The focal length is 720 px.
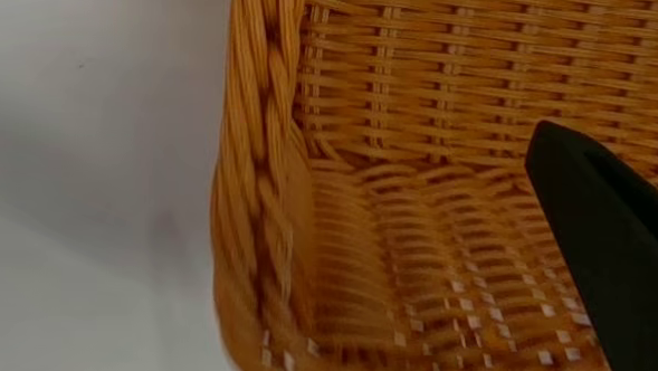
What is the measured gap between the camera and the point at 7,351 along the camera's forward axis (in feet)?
0.751

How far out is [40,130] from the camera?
0.213 meters

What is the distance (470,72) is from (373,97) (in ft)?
0.107

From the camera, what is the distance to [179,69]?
0.225 meters

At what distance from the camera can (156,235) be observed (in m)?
0.238

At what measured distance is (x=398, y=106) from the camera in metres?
0.239

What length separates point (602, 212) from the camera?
0.354 ft

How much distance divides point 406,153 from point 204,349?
0.325ft

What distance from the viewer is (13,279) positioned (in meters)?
0.223

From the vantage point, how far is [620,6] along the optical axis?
24.9 cm

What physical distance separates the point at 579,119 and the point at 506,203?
1.72 inches

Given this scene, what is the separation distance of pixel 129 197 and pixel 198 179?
0.024 meters

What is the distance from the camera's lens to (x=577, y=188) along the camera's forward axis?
11.5 centimetres

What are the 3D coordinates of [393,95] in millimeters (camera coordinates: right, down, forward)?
(20, -29, 238)

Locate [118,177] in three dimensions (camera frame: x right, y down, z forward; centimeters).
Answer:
(-6.8, -0.3, 22.7)

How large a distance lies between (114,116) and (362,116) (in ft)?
0.261

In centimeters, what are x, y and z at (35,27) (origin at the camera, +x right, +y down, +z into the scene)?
(-8.8, -4.7, 20.4)
